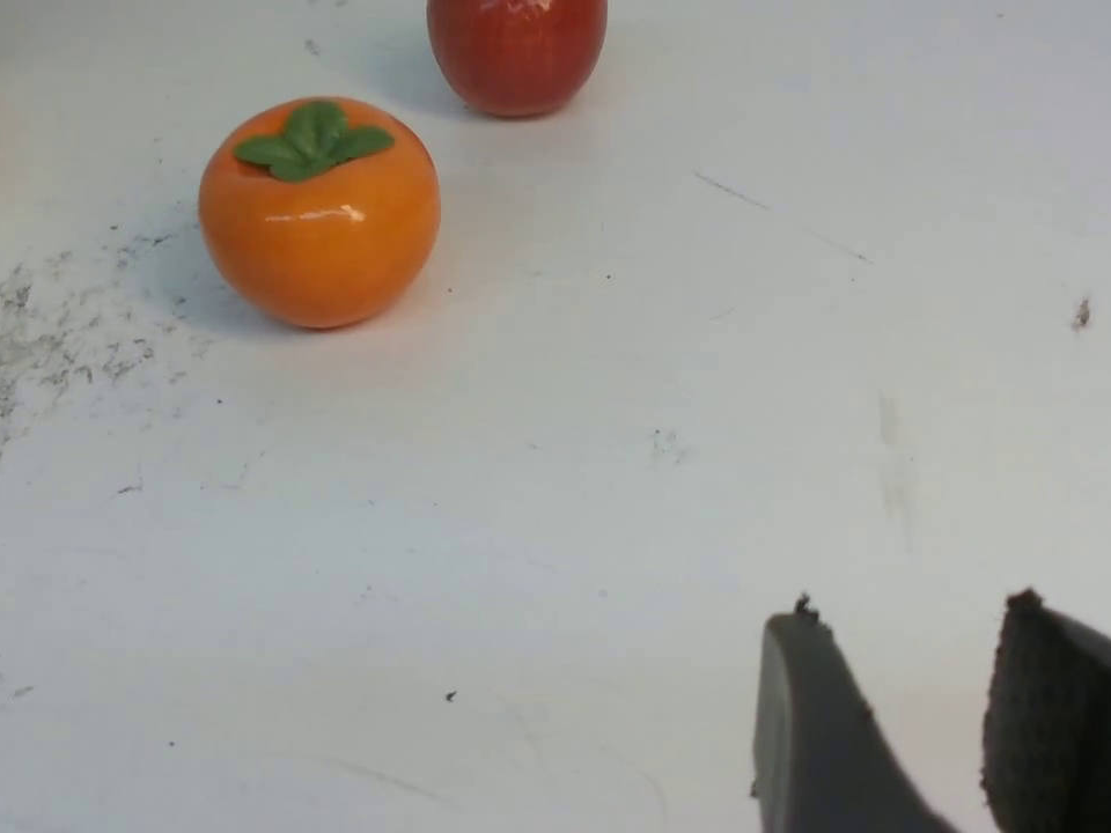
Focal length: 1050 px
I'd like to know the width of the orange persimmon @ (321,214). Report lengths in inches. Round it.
3
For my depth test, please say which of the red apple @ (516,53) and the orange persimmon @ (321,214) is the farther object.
red apple
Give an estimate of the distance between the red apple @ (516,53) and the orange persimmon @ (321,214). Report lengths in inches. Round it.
6
